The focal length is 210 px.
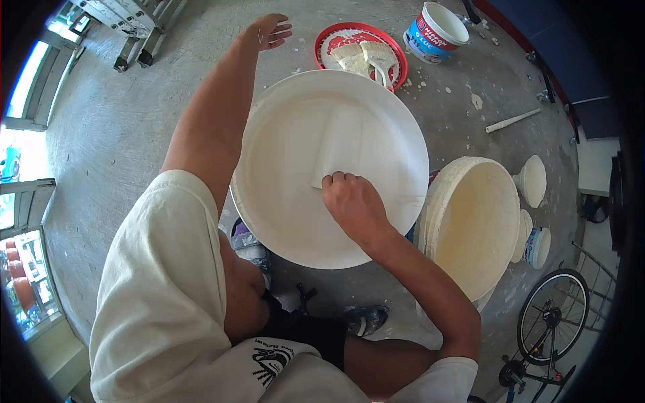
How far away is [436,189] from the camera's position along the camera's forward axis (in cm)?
30.7

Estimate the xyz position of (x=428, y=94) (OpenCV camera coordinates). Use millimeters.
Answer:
(404, -374, 553)

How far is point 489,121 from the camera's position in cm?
57.5

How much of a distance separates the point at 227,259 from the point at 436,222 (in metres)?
0.299

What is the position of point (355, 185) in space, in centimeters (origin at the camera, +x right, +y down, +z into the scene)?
(5.9, -2.4, 26.9)

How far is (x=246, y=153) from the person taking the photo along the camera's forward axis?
324mm

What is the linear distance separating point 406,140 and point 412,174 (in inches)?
2.31

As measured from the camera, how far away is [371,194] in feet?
0.880

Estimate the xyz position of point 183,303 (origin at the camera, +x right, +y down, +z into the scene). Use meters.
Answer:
(-0.077, 0.061, 0.097)

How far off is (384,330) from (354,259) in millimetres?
558

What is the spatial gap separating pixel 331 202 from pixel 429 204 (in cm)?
17.6

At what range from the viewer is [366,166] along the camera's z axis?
370mm

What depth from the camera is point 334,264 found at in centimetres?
28.9

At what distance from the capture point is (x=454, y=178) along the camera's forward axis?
28.3 centimetres

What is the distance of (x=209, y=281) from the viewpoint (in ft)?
0.421

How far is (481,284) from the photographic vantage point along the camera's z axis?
345mm
